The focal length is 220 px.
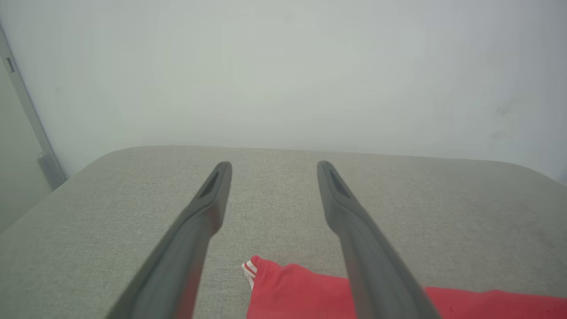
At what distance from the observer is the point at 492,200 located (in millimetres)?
388

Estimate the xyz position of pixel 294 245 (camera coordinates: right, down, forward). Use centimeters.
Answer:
(1.6, 12.2, 27.9)

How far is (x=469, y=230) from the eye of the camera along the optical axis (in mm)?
319

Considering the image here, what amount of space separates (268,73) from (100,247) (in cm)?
51.5

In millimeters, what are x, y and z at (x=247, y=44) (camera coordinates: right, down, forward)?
(-91, -280, 569)

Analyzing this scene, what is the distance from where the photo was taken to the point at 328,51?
58.0 cm

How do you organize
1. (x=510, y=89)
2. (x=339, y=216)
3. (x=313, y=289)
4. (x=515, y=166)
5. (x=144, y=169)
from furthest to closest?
1. (x=510, y=89)
2. (x=515, y=166)
3. (x=144, y=169)
4. (x=313, y=289)
5. (x=339, y=216)

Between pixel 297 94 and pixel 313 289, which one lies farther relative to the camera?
pixel 297 94

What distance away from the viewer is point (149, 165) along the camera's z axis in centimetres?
43.1

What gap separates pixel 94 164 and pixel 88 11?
402 mm

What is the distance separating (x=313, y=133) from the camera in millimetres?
689

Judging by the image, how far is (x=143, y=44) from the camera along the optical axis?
0.566 m

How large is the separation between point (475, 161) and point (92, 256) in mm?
770

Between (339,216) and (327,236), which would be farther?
(327,236)

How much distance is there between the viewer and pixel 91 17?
1.747 ft

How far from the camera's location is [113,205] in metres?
0.324

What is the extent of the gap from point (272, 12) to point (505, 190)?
2.131ft

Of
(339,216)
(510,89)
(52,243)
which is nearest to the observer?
(339,216)

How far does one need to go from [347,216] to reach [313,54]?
1.917 feet

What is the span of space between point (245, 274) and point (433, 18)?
72.6 centimetres

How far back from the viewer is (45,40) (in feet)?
1.821

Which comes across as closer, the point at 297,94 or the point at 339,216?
the point at 339,216

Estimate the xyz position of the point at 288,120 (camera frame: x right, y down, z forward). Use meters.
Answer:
(0.018, -0.095, 0.667)
